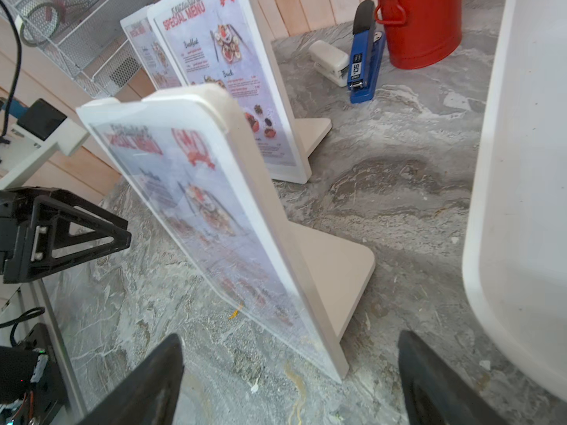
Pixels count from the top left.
Considering the otherwise white menu holder at x=288, y=273 and the Dim Sum Inn menu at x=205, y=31, the object closer to the gripper's fingertips is the otherwise white menu holder.
Moving the Dim Sum Inn menu over to the blue stapler requires a horizontal shift in the frame to the right.
With the otherwise white menu holder at x=288, y=273 as reference, camera depth of the blue stapler: farther.
Vertical direction in the photo, the otherwise white menu holder at x=288, y=273 to the blue stapler: up.
